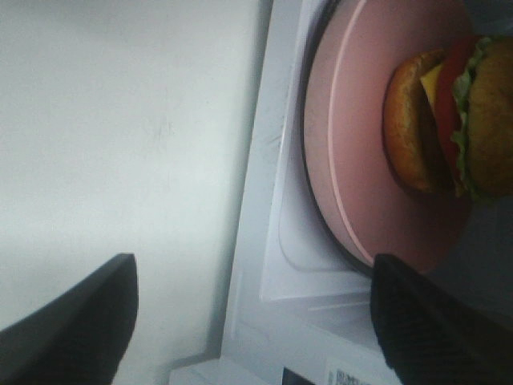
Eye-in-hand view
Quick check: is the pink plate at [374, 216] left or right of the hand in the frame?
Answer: right
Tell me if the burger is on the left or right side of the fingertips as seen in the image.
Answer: right
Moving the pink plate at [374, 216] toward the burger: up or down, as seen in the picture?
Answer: up
